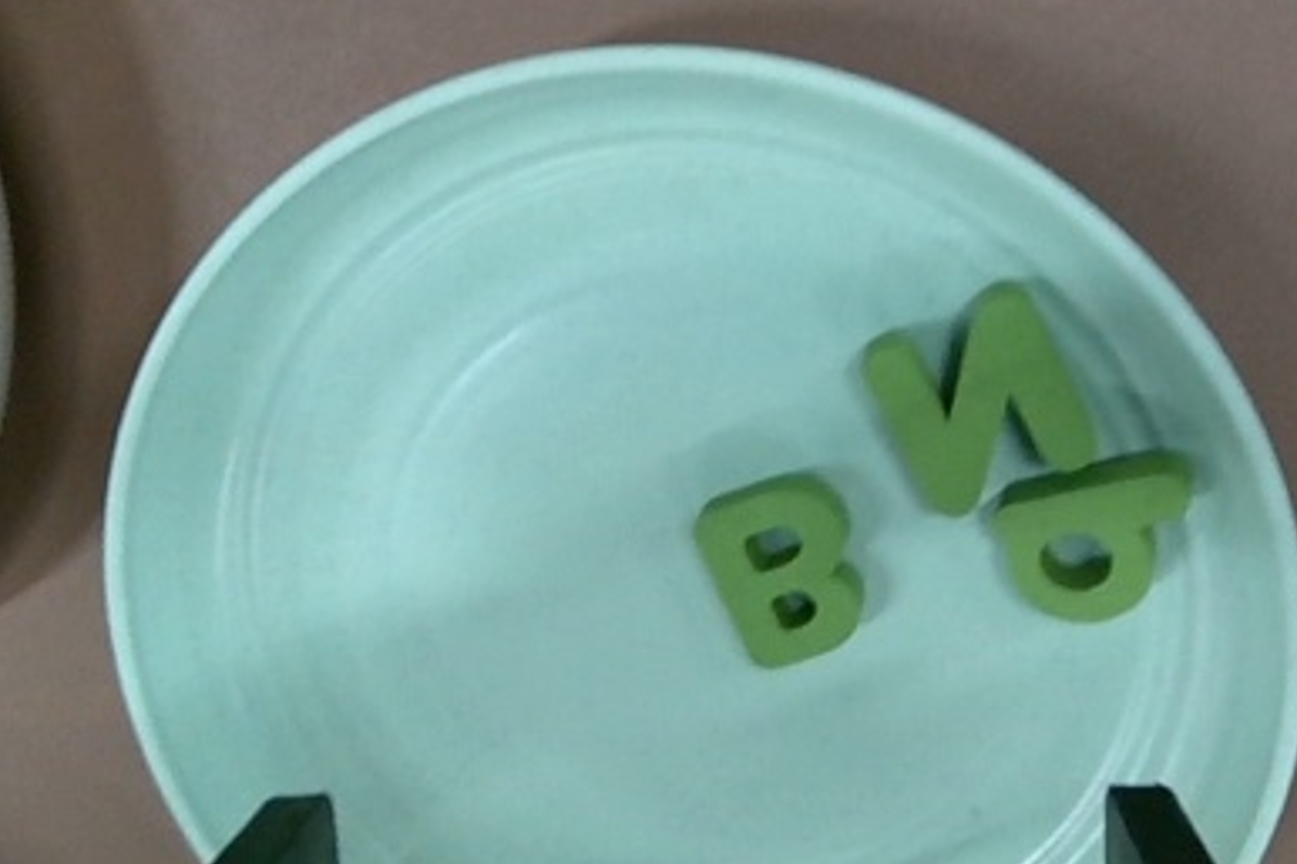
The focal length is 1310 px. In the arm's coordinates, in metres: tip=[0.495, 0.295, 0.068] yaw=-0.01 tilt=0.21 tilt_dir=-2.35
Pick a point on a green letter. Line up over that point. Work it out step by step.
Green letter: at (777, 532)
Going straight down, the gripper lands at: (793, 593)
Offset right in the image ≈ -0.003 m
Offset up in the image ≈ 0.009 m
Image right, in the arm's axes = (cos(yaw), sin(yaw)) = (cos(-0.01), sin(-0.01)) = (1.000, -0.010)
Image up, in the arm's axes = (-sin(yaw), cos(yaw)) = (0.010, 1.000)
Move = offset right × image right + offset up × image up = -0.003 × (1.000, -0.010) + 0.009 × (0.010, 1.000) = (-0.003, 0.009) m
New position = tip + move = (0.495, 0.295) + (-0.003, 0.009) = (0.492, 0.304) m
Distance to move = √((-0.003)² + 0.009²) = 0.009 m
Lined up before the move (within 0.02 m)? 0.009 < 0.02, so yes
